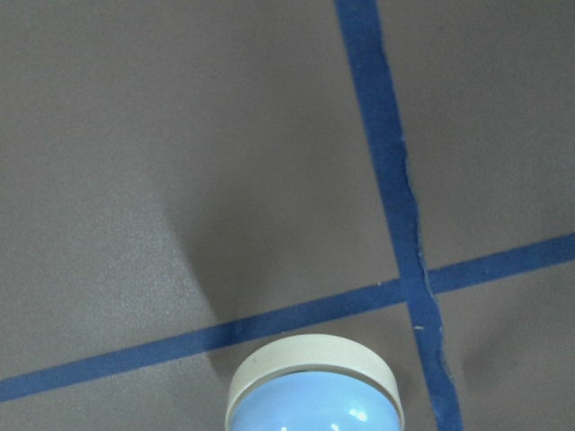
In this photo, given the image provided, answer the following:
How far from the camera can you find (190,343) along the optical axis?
15.3 cm

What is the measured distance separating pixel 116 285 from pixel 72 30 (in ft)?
0.26

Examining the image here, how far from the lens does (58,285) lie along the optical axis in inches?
5.65

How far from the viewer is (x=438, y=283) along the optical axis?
0.14 m

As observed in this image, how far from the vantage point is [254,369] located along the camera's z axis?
0.14 meters

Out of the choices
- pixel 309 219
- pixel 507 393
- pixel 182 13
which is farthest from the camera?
pixel 507 393

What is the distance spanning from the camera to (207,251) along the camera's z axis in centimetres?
13.7

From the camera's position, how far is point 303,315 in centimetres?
14.7

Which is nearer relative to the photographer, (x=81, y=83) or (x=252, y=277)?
(x=81, y=83)

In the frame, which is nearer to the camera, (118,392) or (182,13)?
(182,13)

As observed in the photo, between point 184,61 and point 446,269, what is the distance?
0.340 feet

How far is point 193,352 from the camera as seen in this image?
15.4 cm

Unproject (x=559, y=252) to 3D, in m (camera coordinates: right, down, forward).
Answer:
(0.088, 0.011, 0.135)

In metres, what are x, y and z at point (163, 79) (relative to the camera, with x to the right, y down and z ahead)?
(-0.034, -0.038, 0.115)

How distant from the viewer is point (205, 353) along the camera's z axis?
6.08 inches

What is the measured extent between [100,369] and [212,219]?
0.08m

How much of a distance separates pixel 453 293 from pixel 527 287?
0.03 metres

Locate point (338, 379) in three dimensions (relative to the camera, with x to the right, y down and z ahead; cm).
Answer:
(1.6, 5.2, 13.5)

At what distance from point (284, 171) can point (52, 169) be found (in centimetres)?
7.0

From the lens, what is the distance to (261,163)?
0.12 m

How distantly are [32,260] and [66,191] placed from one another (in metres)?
0.03

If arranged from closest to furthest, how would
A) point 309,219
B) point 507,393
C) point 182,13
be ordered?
point 182,13, point 309,219, point 507,393

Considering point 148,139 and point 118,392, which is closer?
point 148,139
